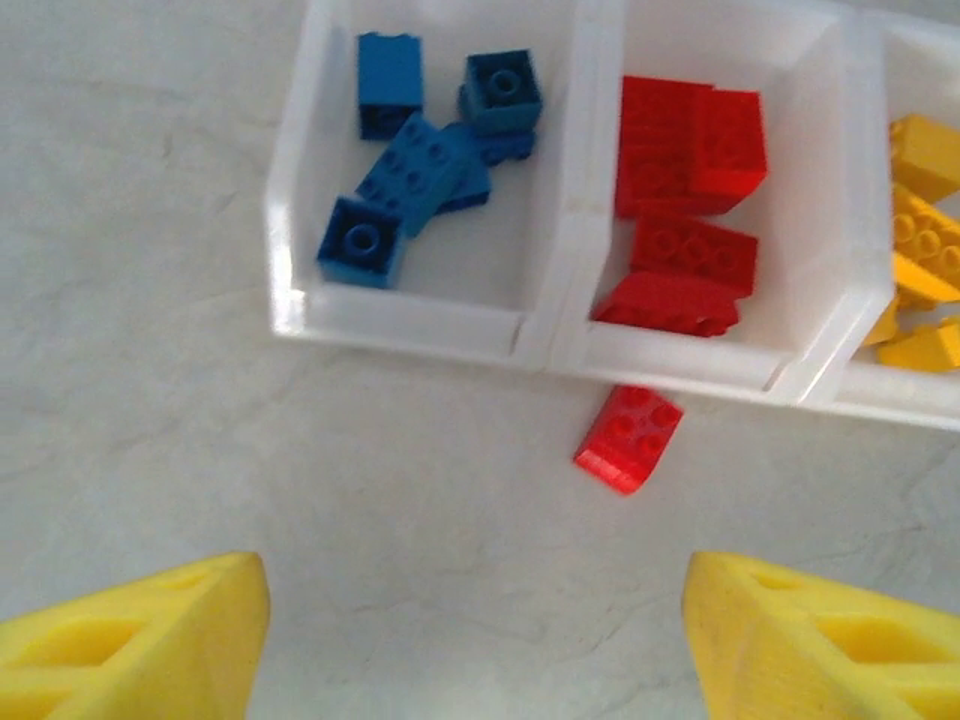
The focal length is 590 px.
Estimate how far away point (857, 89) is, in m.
0.26
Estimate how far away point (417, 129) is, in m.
0.27
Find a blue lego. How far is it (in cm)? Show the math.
Pixel: (387, 60)
Opposite edges: (357, 86), (422, 86)
Size in the image = 422 - 357 = 65 px
True size ≈ 3.1 cm
Distance from the camera = focal length · true size / size in the image = 590 · 3.1 / 65 = 28.1 cm
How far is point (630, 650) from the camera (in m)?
0.27
